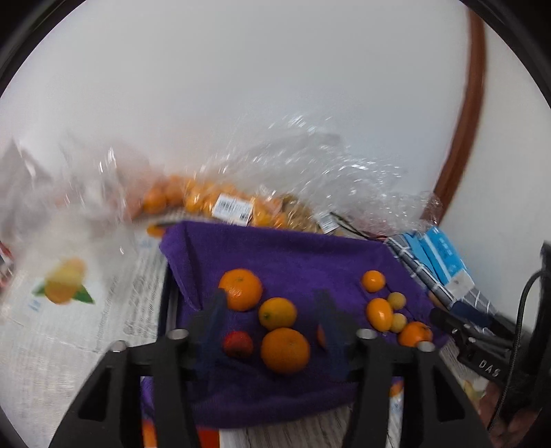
### Find a small red fruit and give the pixel.
(238, 344)

### What is the depth value of the purple towel near (285, 251) in centimetres? Number only.
28.5

